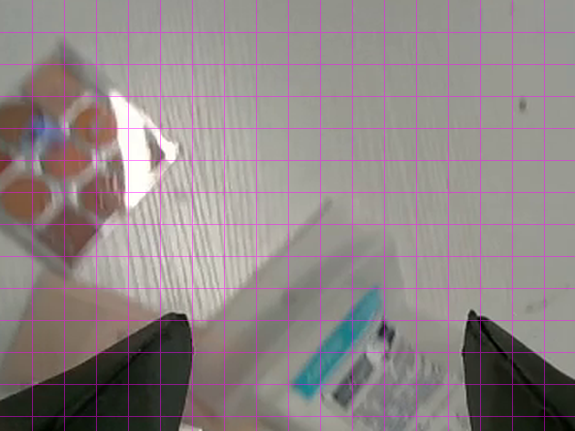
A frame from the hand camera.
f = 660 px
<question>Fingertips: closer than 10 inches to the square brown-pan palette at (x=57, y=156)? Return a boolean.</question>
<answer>true</answer>
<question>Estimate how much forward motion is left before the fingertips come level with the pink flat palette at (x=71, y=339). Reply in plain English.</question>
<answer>2 inches.</answer>
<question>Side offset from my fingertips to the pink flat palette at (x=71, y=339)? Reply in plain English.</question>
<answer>Looks like 4 inches left.</answer>
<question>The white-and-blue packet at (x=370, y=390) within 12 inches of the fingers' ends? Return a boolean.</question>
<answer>true</answer>
